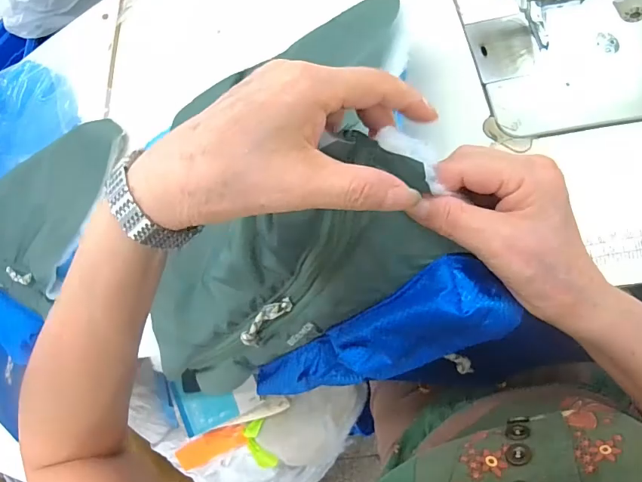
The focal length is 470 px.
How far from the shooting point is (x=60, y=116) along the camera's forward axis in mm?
544

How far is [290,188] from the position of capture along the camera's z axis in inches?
7.33

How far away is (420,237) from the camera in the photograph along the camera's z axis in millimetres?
247

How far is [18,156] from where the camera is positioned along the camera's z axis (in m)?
0.596

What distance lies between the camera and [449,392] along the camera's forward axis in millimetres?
452

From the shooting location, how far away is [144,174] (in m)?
0.181

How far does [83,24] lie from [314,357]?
0.588 m

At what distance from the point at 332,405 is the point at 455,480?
393 mm

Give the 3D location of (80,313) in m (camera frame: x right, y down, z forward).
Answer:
(-0.115, 0.031, 0.198)

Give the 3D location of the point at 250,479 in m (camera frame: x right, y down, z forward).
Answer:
(-0.116, 0.381, 0.677)

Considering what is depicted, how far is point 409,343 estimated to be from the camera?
0.285m

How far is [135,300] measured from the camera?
0.720 feet

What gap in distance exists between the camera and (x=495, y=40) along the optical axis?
1.141 feet

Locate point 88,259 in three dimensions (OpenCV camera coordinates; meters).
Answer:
(-0.103, 0.006, 0.190)

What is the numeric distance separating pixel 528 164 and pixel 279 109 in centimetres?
11.3
